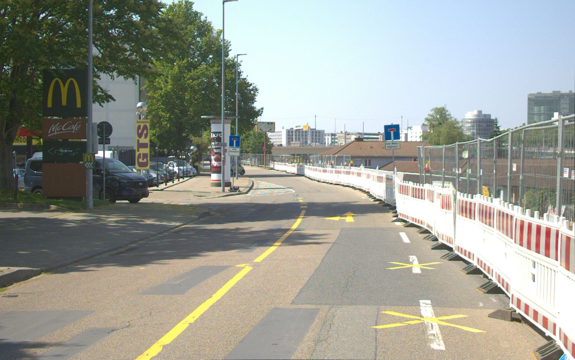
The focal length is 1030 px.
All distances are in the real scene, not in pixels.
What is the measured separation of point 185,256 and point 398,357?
10.0 meters

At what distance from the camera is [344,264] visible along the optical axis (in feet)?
51.2

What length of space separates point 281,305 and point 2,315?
9.64ft

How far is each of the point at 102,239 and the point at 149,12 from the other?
1524cm

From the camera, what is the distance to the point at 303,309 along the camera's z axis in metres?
10.8

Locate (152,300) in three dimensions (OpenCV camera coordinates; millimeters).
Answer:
(-1518, 1405, 11745)

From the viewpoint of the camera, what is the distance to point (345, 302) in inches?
445

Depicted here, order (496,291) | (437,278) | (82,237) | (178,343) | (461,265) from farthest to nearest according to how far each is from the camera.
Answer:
(82,237) > (461,265) > (437,278) > (496,291) > (178,343)

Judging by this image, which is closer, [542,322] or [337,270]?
[542,322]

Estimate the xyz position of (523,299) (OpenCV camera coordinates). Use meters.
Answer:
(2.29, 1.17, 9.88)

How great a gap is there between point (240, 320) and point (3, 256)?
790 centimetres

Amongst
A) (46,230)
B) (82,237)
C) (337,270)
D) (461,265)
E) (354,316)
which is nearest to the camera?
(354,316)

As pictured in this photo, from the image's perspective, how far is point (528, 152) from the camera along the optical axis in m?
13.1

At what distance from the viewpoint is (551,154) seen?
11.7 metres

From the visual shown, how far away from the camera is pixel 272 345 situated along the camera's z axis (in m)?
8.58

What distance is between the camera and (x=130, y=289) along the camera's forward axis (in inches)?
503

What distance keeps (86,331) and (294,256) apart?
7.88 metres

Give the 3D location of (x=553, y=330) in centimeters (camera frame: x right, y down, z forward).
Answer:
(222, 127, 851)

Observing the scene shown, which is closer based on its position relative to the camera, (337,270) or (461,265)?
(337,270)

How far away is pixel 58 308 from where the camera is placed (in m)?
11.2

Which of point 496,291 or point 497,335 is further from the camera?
point 496,291

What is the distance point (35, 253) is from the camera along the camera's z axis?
17681 mm

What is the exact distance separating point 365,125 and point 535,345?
3070 centimetres
